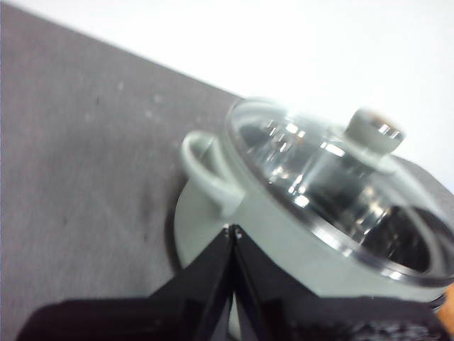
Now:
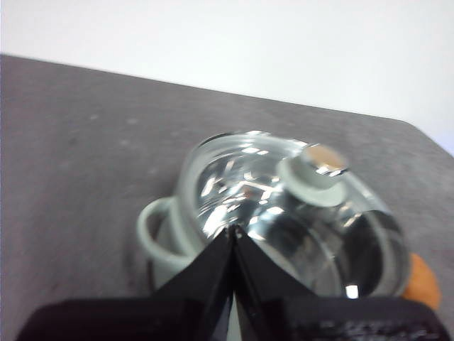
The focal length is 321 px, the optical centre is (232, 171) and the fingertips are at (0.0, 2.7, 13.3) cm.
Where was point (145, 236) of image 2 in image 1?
[190, 157]
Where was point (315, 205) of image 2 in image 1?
[369, 166]
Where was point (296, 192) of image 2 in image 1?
[351, 150]
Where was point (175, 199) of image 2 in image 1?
[217, 138]
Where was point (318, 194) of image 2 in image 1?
[373, 156]
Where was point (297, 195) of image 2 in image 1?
[352, 152]
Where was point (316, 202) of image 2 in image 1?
[371, 161]
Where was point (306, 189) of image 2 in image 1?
[361, 148]
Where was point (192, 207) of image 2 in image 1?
[240, 141]
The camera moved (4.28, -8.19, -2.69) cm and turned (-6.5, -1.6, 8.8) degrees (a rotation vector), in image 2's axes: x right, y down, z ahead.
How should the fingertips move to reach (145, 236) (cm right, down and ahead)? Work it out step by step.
Same point in image 1: (190, 157)
Lens distortion: small
Corrected for the turn = (190, 157) rotated by (6.5, 1.6, -8.8) degrees = (194, 126)
Disparity in y = 126 - 236 = -110 px
Pixels from centre = 126 - 171 = -45 px
Depth = (focal length × move down - pixels from centre × move ahead) / disparity = (321 × (-8.19) - (-45) × (-2.69)) / (-110) = (-2628.99 - 121.05) / (-110) = -2750.04 / (-110) = 25.0 cm
Right of the camera = (x - centre x) × depth / focal length = (145 - 232) × 25.0 / 321 = -6.8 cm
Down from the camera = (y - centre y) × depth / focal length = (236 - 171) × 25.0 / 321 = 5.1 cm
From the fingertips = (right, down, depth) - fingertips = (-6.8, 5.1, 25.0) - (0.0, 2.7, 13.3) = (-6.8, 2.4, 11.7) cm
Is that point where the fingertips would close? no
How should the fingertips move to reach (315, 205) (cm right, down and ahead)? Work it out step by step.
Same point in image 1: (369, 166)
Lens distortion: small
Corrected for the turn = (369, 166) rotated by (6.5, 1.6, -8.8) degrees = (376, 107)
Disparity in y = 107 - 205 = -98 px
Pixels from centre = 107 - 171 = -64 px
Depth = (focal length × move down - pixels from centre × move ahead) / disparity = (321 × (-8.19) - (-64) × (-2.69)) / (-98) = (-2628.99 - 172.16) / (-98) = -2801.15 / (-98) = 28.6 cm
Right of the camera = (x - centre x) × depth / focal length = (315 - 232) × 28.6 / 321 = 7.4 cm
Down from the camera = (y - centre y) × depth / focal length = (205 - 171) × 28.6 / 321 = 3.0 cm
From the fingertips = (right, down, depth) - fingertips = (7.4, 3.0, 28.6) - (0.0, 2.7, 13.3) = (7.4, 0.3, 15.3) cm
Is that point where the fingertips would close? no
